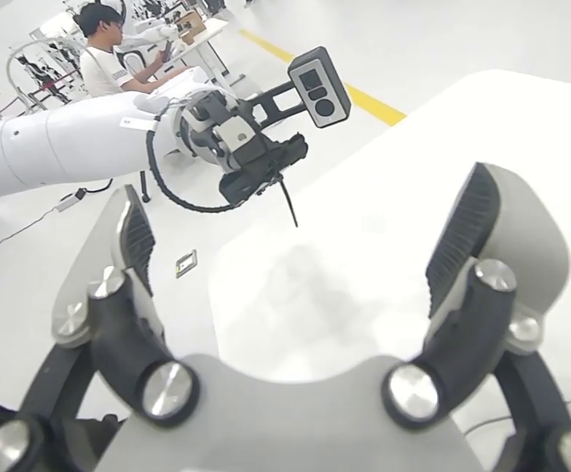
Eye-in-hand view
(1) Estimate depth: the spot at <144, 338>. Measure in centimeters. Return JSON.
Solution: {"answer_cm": 8}
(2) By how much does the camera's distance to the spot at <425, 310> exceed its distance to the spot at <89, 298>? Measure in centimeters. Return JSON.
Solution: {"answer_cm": 27}
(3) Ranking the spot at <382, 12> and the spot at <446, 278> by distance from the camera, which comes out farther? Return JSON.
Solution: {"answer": "spot at <382, 12>"}
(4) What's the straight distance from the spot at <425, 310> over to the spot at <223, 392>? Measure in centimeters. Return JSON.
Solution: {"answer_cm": 33}
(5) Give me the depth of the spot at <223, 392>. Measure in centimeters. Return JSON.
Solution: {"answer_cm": 7}
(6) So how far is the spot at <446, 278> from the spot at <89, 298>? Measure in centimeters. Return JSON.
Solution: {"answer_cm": 9}
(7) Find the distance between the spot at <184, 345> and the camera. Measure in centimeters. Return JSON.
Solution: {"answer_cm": 152}
